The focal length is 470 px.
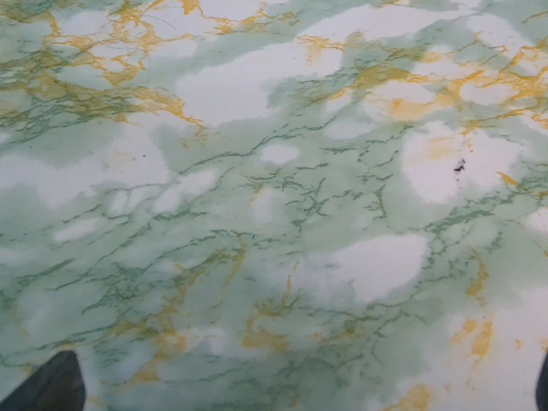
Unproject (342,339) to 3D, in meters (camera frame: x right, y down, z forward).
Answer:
(0.027, 0.044, 0.182)

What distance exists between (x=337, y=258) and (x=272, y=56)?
11.7cm

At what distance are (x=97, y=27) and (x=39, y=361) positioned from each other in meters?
0.175

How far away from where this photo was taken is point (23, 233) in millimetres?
209

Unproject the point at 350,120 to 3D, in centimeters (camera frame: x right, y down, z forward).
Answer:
(4.0, -4.1, 23.0)

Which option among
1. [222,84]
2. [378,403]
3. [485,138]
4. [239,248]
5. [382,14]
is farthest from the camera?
[382,14]

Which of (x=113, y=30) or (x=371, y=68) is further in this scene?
(x=113, y=30)

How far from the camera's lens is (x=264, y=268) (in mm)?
197

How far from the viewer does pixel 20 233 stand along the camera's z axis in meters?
0.209

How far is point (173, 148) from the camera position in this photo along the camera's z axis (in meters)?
0.227

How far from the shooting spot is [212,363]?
7.14 inches

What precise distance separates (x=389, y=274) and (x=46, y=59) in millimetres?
213

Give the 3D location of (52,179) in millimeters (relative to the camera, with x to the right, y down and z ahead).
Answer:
(-100, -14, 222)

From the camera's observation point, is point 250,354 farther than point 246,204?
No

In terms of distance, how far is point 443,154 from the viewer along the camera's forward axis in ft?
0.717

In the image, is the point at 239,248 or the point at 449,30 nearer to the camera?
the point at 239,248

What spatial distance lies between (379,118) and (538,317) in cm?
10.5

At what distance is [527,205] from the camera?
20.3 cm

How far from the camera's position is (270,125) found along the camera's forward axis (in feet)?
0.760

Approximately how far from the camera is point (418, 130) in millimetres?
226

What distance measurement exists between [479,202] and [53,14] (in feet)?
0.863

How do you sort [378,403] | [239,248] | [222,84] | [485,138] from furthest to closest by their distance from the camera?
[222,84], [485,138], [239,248], [378,403]

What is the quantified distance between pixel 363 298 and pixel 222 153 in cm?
8.9
